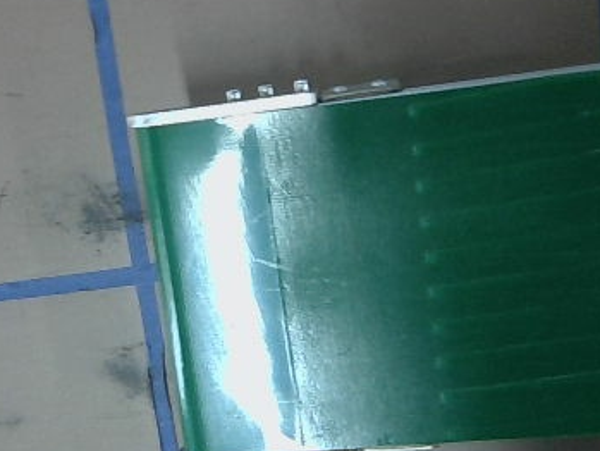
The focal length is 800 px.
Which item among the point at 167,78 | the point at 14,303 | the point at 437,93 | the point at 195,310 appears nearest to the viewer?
the point at 437,93

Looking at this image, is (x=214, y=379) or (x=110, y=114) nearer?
(x=214, y=379)

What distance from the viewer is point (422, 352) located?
0.34 meters

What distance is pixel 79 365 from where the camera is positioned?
0.43m

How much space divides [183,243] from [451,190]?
0.12 m

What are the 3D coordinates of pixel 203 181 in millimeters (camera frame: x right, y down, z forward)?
(-41, -19, 336)

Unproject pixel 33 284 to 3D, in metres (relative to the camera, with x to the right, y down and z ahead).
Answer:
(-0.145, 0.032, 0.428)

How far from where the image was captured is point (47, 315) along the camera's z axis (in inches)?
16.96

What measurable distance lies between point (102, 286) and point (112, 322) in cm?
2.1

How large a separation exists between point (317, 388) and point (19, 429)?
197 mm

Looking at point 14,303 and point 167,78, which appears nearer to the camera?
point 167,78

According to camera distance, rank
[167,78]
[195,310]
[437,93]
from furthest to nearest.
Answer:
[167,78] → [195,310] → [437,93]

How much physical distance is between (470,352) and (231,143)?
0.13 meters

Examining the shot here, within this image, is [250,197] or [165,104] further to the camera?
[165,104]

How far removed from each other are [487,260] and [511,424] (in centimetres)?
7.0

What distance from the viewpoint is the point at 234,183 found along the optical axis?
335 millimetres

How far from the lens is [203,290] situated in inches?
13.62

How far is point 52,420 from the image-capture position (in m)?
0.44

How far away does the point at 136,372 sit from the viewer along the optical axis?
0.43 metres

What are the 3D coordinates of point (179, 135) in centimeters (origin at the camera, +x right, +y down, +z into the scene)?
(-5.1, -3.8, 33.2)

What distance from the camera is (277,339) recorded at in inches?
13.67

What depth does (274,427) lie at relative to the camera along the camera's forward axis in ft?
1.16

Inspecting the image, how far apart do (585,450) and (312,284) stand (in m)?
0.18
